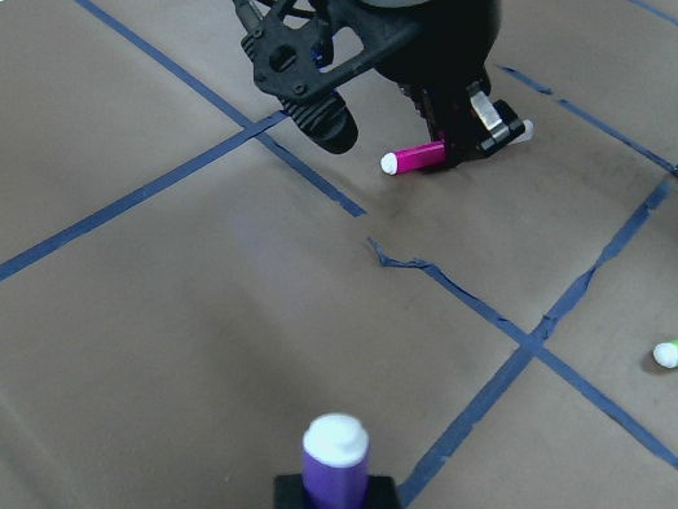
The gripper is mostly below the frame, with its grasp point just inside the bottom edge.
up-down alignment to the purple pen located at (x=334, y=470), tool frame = up by 19 millimetres
